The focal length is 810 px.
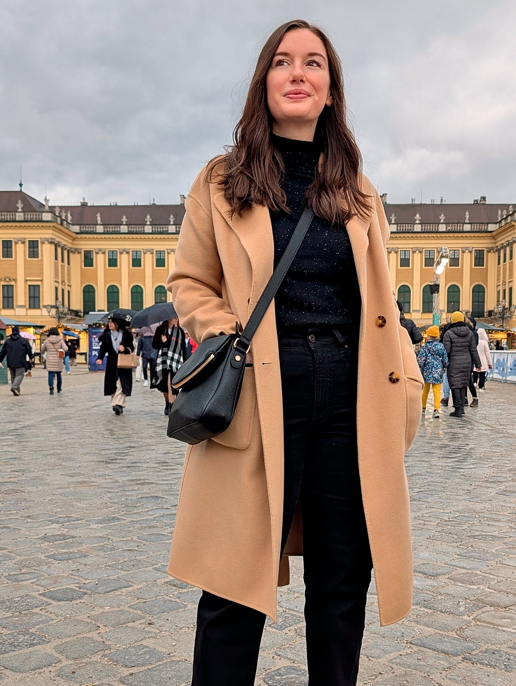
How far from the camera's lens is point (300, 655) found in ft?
10.4

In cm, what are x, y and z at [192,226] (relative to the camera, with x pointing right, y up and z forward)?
(-17, 30, 212)

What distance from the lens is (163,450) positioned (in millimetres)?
9569

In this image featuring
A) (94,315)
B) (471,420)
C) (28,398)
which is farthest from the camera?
(94,315)

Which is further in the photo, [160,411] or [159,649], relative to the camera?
[160,411]

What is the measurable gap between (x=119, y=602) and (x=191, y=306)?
2.23 meters

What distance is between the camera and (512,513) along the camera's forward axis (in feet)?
19.5

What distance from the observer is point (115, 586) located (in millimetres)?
4051

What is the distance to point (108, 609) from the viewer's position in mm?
3679

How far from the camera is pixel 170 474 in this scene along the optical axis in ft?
25.5

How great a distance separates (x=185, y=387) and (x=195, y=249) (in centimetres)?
38

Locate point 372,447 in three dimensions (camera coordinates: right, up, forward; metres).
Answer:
(0.29, -0.27, 2.05)

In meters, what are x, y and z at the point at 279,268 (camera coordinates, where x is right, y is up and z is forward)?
(0.05, 0.18, 2.02)

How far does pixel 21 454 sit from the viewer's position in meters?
9.11

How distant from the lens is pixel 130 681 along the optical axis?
2.86 metres

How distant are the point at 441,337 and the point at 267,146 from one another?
11.8m

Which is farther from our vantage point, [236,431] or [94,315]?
[94,315]

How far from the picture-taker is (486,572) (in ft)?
14.3

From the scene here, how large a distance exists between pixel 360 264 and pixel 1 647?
222cm

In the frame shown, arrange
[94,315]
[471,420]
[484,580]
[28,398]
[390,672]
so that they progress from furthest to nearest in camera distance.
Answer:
1. [94,315]
2. [28,398]
3. [471,420]
4. [484,580]
5. [390,672]

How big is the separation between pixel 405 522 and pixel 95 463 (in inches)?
264

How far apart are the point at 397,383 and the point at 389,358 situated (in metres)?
0.07

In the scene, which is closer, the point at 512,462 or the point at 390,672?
the point at 390,672
